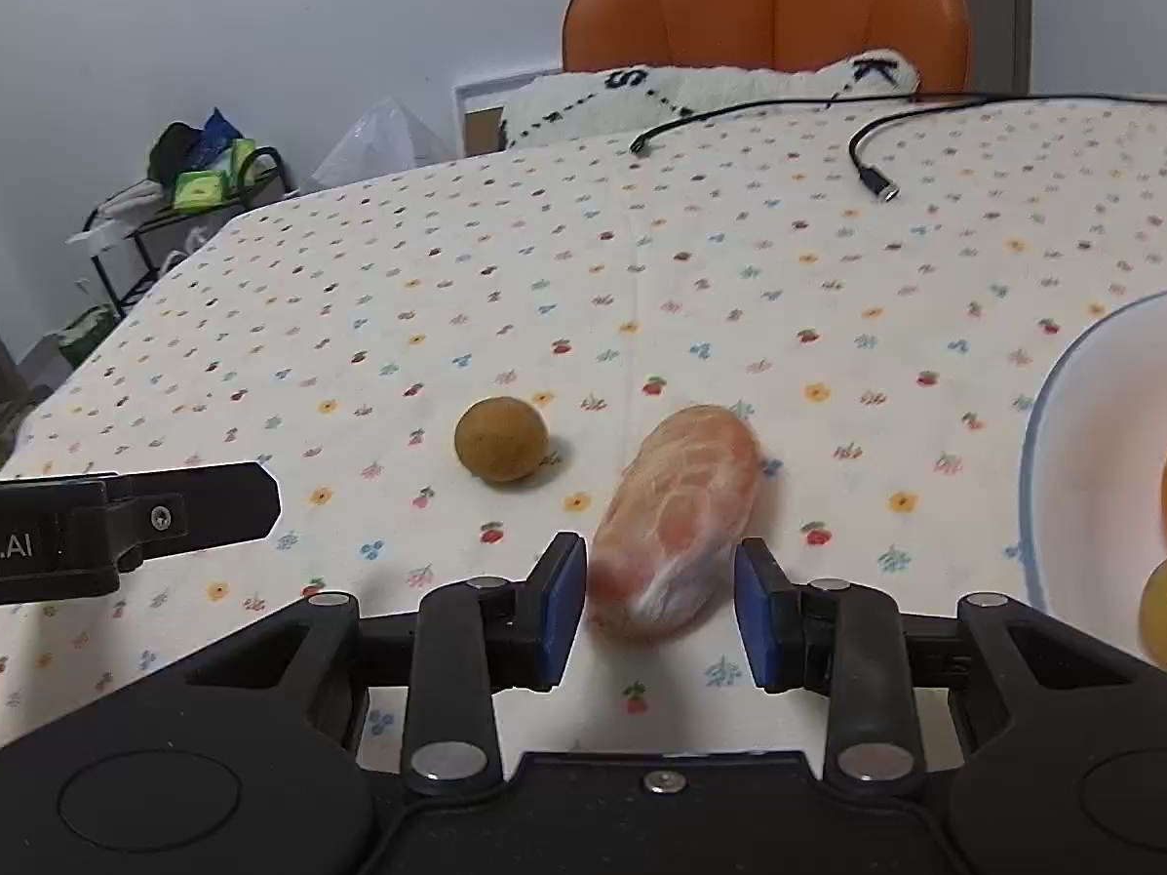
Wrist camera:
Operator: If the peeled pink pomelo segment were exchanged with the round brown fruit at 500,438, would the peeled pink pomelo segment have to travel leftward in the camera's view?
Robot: yes
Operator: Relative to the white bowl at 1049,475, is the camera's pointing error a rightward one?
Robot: no
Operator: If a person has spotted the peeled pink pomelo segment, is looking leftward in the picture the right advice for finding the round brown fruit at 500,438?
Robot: yes
